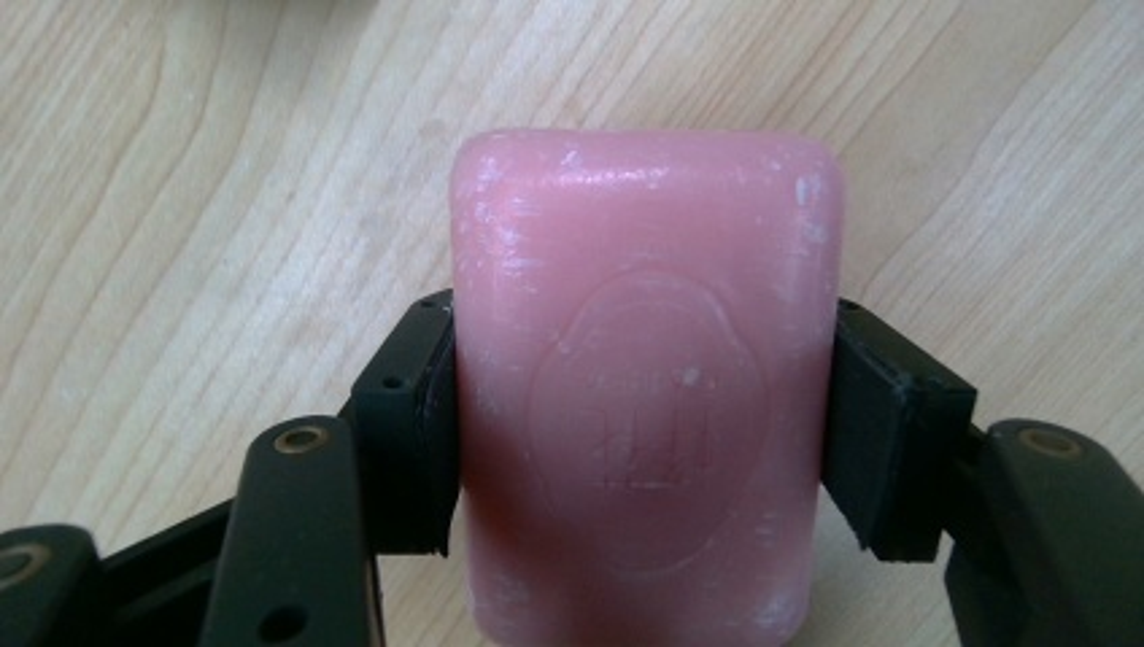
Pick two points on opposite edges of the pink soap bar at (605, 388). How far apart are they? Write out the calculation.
Real size ≈ 4.7 cm
Edges: (460, 388), (824, 388)
Apparent size = 824 - 460 = 364 px
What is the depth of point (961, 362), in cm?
12.2
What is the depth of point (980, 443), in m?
0.071
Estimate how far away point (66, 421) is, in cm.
12.8
